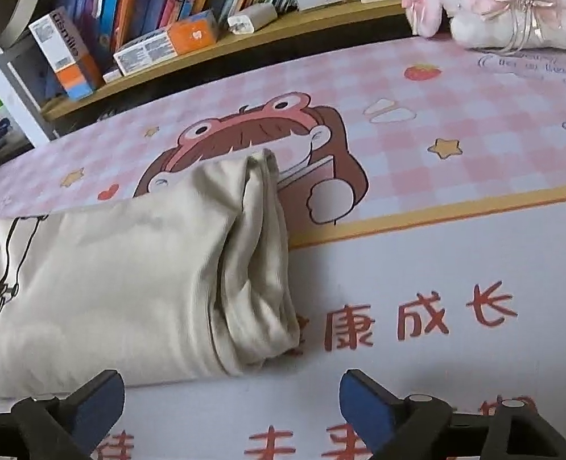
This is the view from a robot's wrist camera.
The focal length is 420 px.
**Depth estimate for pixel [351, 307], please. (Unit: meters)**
~0.217 m

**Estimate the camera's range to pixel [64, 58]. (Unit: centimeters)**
~52.0 cm

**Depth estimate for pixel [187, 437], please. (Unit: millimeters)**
~185 mm

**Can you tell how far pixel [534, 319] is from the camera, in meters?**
~0.179 m

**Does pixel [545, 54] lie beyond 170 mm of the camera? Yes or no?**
yes

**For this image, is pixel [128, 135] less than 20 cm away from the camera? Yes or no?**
no

